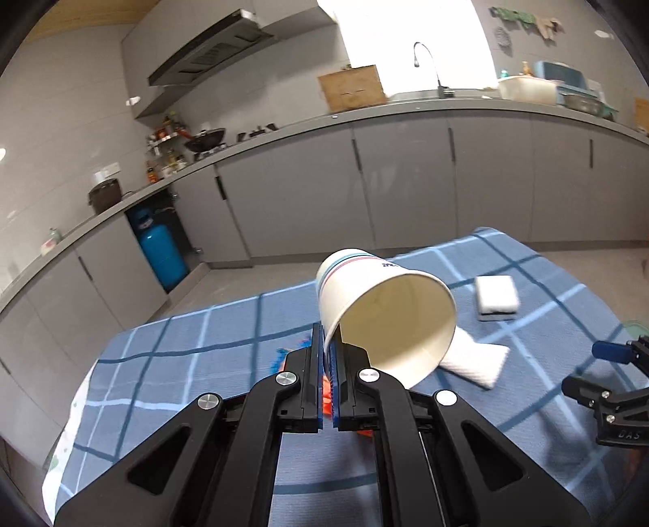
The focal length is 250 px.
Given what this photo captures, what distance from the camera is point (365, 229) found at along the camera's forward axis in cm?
125.8

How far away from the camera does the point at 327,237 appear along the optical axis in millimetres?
1355

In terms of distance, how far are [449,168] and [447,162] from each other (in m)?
0.028

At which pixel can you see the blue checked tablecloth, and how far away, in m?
(183,365), 0.323 m

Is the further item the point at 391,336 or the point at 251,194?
the point at 251,194

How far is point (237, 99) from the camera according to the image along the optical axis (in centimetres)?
154.4

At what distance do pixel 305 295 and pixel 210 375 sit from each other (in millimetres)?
193

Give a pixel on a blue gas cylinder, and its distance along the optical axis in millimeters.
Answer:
[162,251], 1512 millimeters

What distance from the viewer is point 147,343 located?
1.263ft

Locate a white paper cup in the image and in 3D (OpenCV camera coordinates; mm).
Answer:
(385,312), at (39, 28, 146)

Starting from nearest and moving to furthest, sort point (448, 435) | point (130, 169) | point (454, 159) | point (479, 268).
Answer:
point (448, 435), point (479, 268), point (454, 159), point (130, 169)

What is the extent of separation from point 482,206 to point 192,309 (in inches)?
68.43

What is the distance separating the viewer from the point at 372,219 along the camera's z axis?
3.981ft

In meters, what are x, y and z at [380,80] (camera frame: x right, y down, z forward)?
(0.336, -1.056, 1.114)

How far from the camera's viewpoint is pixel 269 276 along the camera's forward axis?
152.8cm

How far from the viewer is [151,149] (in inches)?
66.35

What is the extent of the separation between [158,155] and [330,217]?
5.695ft

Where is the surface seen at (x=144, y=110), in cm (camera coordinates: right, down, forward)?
(-152.7, -133.7, 143.9)

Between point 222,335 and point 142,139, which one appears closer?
point 222,335

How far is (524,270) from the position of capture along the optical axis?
11.90 inches
